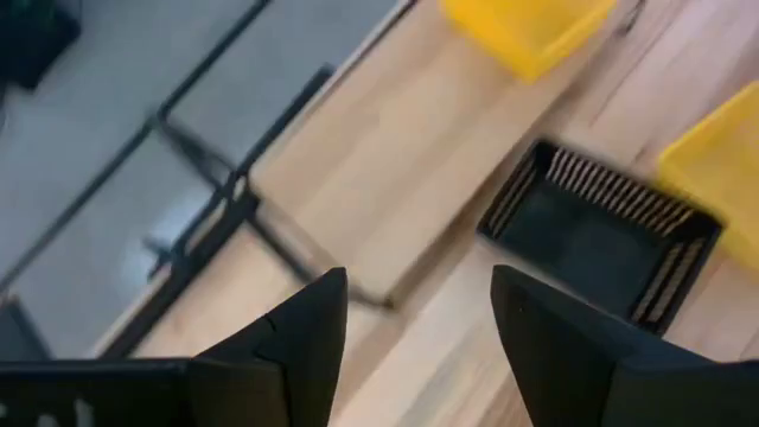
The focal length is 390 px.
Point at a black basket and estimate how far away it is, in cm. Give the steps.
Location: (605, 231)
Opposite edges: (568, 286), (627, 177)
Apparent span = √((627 - 568)² + (286 - 177)²) = 124 px
Physical span ≈ 10.8 cm
Distance from the camera = focal length · physical span / apparent span = 390 · 10.8 / 124 = 34.0 cm
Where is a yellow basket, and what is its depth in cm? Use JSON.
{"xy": [530, 31], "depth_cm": 39.8}
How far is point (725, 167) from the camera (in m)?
0.350
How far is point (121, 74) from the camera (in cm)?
188.6
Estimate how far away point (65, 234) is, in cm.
164.2
